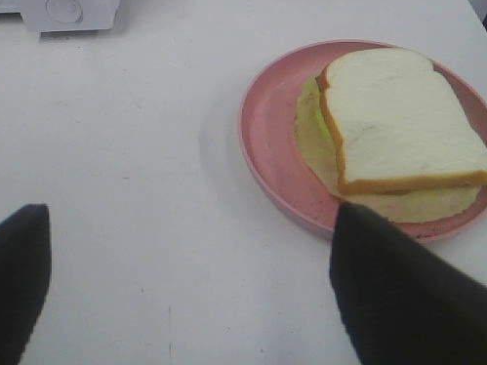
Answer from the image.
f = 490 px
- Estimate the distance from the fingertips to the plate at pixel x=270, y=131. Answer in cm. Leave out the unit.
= 32.2
